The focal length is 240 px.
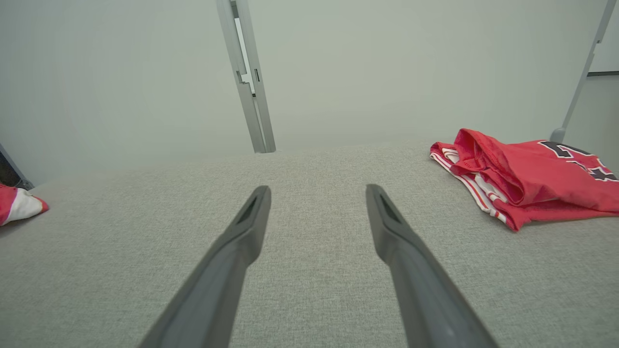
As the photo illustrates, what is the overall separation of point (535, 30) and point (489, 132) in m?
0.299

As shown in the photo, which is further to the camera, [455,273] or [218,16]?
[218,16]

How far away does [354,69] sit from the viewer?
687 millimetres

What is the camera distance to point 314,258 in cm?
24.2

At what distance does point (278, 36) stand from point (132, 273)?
25.19 inches

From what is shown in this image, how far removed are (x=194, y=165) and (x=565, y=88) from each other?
1.056 metres

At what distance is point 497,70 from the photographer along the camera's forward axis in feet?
2.194

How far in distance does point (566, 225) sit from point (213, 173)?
48.6cm

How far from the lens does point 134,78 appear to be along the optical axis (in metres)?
0.721

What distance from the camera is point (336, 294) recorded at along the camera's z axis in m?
0.209

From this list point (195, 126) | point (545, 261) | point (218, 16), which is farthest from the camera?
point (195, 126)

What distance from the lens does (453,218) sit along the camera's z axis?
270 mm

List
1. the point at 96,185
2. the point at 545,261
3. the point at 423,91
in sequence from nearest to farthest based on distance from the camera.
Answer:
the point at 545,261
the point at 96,185
the point at 423,91

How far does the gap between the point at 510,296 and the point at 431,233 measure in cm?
8.2

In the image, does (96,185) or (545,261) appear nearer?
(545,261)

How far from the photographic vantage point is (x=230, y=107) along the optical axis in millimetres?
755

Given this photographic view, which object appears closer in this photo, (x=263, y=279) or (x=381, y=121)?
(x=263, y=279)

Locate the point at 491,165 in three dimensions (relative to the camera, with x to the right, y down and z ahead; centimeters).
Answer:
(23.8, -1.1, 30.4)

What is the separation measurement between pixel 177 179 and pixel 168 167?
82mm

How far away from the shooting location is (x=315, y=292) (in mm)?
212

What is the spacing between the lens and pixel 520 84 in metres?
0.684

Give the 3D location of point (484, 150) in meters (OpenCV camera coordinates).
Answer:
(0.239, -0.031, 0.318)

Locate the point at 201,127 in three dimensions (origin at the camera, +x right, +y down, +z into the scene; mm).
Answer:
(-353, -154, 792)
